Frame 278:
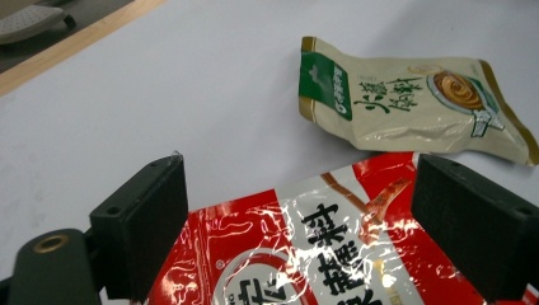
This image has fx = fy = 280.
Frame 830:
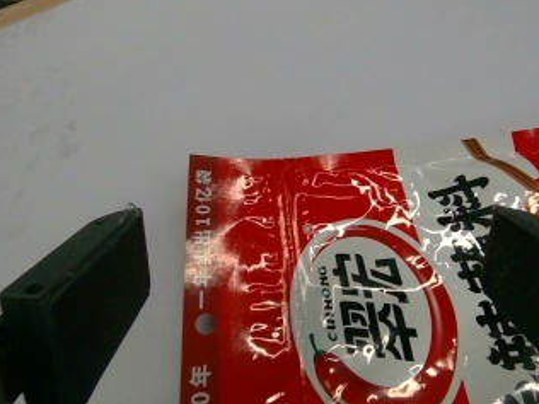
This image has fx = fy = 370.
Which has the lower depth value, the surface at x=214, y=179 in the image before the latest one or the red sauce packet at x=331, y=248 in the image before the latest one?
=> Closer: the red sauce packet at x=331, y=248 in the image before the latest one
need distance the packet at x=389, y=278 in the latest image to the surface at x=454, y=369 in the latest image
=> Just about 39 mm.
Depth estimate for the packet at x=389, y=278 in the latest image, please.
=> 152 mm.
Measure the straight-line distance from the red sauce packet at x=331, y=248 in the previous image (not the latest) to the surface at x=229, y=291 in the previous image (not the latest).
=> That's roughly 68 mm.
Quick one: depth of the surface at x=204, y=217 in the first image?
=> Roughly 190 mm from the viewpoint.
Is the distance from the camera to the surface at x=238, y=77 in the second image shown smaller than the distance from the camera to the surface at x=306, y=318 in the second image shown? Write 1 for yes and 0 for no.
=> 0
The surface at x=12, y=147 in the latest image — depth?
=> Close to 231 mm.
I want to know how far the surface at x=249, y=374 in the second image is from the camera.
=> The camera is 137 mm from the surface at x=249, y=374 in the second image.
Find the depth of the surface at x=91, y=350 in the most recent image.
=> Depth: 70 mm.
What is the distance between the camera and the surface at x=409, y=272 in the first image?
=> Close to 154 mm.
